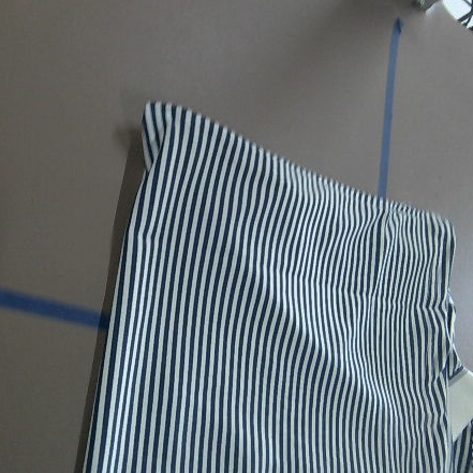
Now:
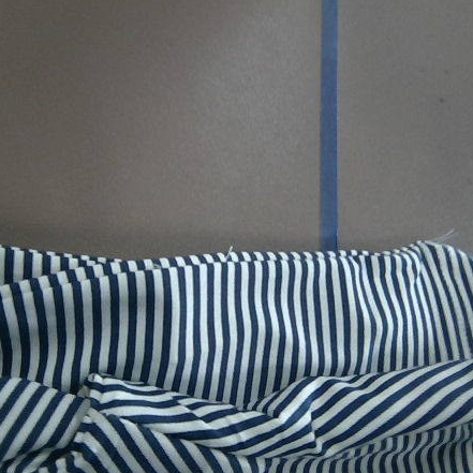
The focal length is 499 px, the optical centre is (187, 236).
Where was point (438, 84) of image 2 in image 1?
[439, 172]
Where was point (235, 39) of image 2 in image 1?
[335, 126]
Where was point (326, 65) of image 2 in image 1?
[382, 151]
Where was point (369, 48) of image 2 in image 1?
[405, 143]
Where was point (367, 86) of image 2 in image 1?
[402, 168]
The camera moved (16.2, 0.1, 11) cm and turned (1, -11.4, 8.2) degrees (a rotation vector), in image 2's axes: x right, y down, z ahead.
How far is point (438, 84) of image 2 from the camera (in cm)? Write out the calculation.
Same point in image 1: (439, 172)
Lens distortion: small
With the camera's turn undone = (439, 172) rotated by (-1, 11.4, -8.2) degrees = (565, 125)
Parallax in x = 565 − 438 = 127 px
Pixels from centre = 565 − 187 = 378 px
Depth = (focal length × move right − pixels from centre × move ahead) ÷ parallax = (499 × 16.2 − 378 × 11) ÷ 127 = (8083.8 − 4158) ÷ 127 = 3925.8 ÷ 127 = 30.9 cm
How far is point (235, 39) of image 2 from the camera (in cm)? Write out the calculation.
Same point in image 1: (335, 126)
Lens distortion: small
With the camera's turn undone = (335, 126) rotated by (-1, 11.4, -8.2) degrees = (431, 98)
Parallax in x = 431 − 235 = 196 px
Pixels from centre = 431 − 187 = 244 px
Depth = (focal length × move right − pixels from centre × move ahead) ÷ parallax = (499 × 16.2 − 244 × 11) ÷ 196 = (8083.8 − 2684) ÷ 196 = 5399.8 ÷ 196 = 27.6 cm
